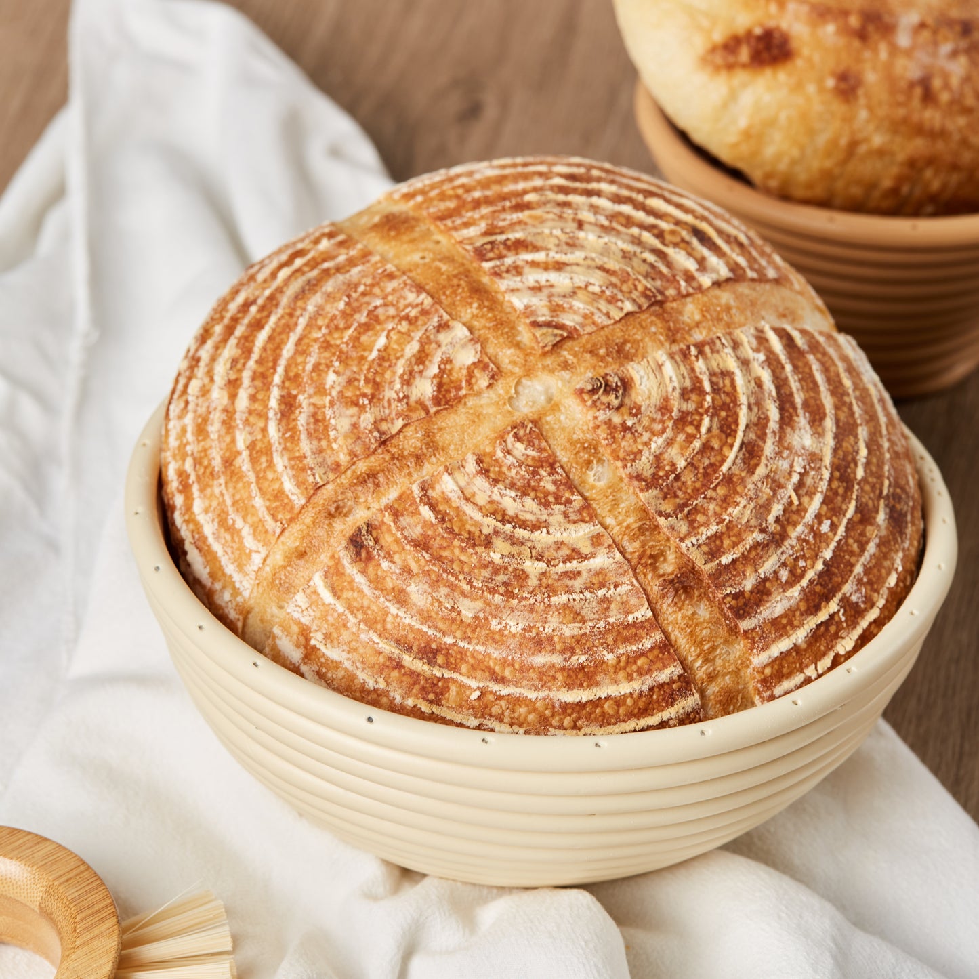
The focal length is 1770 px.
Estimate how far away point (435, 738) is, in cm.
44.1
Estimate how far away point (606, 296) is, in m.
0.499
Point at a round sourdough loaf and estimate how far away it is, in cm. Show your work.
Pixel: (538, 457)
Edges: (167, 416), (919, 498)
Apparent size = √((919 - 167)² + (498 - 416)²) = 756 px
Real size ≈ 20.5 cm
Distance = focal length · real size / apparent size = 1770 · 20.5 / 756 = 48.0 cm
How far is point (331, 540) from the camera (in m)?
0.470
